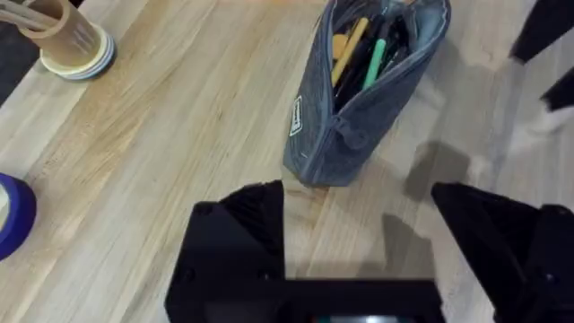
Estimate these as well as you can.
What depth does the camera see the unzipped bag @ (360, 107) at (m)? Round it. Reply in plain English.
The depth of the unzipped bag @ (360, 107) is 0.28 meters.

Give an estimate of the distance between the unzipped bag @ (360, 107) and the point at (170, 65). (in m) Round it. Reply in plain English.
The point at (170, 65) lies at a distance from the unzipped bag @ (360, 107) of about 0.25 meters.

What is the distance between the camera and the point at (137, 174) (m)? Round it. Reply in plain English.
The point at (137, 174) lies at roughly 0.36 meters from the camera.

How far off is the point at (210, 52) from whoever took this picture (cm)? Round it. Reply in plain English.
The z-distance from the camera to the point at (210, 52) is 41 centimeters.

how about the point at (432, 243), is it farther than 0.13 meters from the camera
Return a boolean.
true

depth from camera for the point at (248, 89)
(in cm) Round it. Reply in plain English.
The point at (248, 89) sits 39 centimeters from the camera.

